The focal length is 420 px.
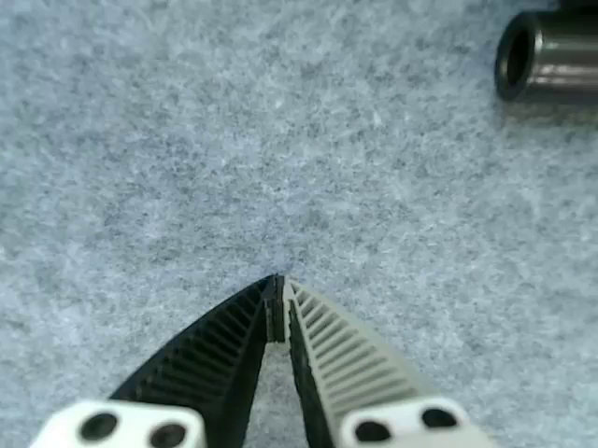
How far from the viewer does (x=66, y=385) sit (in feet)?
0.487

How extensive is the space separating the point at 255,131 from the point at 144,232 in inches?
1.79

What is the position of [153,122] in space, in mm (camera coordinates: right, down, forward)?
(-37, -25, 113)

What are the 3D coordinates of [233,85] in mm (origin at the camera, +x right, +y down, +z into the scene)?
(-15, -34, 109)

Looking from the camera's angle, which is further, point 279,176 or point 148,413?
point 279,176

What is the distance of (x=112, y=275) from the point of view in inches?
5.19

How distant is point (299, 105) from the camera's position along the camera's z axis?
0.365ft

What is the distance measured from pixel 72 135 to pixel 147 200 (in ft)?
0.084

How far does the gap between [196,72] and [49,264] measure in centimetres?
7.5

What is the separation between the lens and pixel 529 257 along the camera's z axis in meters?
0.131

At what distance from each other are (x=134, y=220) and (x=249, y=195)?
35 millimetres

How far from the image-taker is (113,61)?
10.6 centimetres

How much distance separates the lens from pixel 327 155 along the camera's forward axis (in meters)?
0.117

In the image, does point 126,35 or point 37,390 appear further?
point 37,390

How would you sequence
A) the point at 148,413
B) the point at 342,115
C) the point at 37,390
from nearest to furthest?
1. the point at 148,413
2. the point at 342,115
3. the point at 37,390

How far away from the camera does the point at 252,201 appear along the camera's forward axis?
0.122 m

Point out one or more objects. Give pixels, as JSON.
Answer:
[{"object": "loose black sleeve", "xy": [547, 56]}]

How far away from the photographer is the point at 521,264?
5.18 inches
